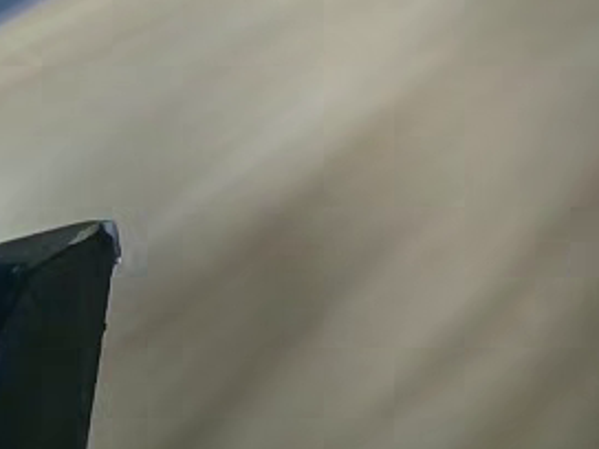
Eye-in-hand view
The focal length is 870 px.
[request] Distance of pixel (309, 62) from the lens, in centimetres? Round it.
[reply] about 29 cm
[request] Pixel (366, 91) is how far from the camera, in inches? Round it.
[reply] about 11 in
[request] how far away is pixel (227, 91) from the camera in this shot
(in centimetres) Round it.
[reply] about 28 cm
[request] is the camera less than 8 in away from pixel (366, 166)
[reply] no
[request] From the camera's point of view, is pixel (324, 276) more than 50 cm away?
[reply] no
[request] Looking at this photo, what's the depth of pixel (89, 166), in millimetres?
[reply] about 265 mm
